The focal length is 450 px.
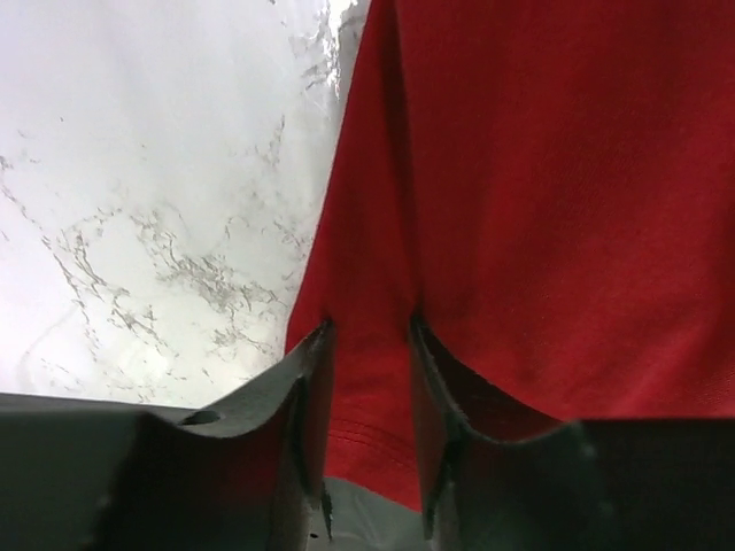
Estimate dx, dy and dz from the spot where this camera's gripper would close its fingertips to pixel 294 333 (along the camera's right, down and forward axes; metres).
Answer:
(-0.026, 0.001, 0.007)

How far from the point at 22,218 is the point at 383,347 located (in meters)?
0.12

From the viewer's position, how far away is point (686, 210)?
106 millimetres

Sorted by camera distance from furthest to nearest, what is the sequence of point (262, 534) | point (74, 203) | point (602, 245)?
point (74, 203)
point (602, 245)
point (262, 534)

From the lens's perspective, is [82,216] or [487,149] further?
[82,216]

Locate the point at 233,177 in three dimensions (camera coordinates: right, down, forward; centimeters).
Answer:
(-3.9, -2.8, 12.5)

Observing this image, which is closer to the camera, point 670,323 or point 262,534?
point 262,534

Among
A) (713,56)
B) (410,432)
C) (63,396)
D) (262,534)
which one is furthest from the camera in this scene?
(63,396)

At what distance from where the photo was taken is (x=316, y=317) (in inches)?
5.77

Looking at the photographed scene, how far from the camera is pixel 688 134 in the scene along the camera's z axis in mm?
96

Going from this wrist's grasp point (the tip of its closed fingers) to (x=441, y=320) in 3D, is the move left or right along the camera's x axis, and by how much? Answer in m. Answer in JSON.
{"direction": "right", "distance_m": 0.023}

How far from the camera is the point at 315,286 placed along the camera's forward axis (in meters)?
0.14

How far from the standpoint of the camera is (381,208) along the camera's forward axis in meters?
0.12

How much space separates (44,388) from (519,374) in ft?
0.70

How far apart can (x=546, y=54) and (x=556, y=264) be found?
0.175 ft

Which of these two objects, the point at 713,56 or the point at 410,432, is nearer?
the point at 713,56

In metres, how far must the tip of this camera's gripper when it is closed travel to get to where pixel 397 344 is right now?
0.01

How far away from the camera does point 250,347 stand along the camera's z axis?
0.558 ft

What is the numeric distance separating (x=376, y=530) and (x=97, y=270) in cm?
19.7

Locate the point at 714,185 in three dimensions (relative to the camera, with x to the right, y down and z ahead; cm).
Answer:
(7.8, -2.1, 10.2)

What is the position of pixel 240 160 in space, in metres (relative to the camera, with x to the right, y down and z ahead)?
(-0.036, -0.032, 0.121)

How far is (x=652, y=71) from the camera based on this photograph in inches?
3.56

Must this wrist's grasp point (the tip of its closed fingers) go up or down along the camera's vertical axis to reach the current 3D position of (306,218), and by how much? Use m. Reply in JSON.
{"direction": "up", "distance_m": 0.036}

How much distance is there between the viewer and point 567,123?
0.10 metres

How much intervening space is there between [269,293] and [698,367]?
0.438ft

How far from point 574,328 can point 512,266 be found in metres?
0.03

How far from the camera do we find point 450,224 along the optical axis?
120 millimetres
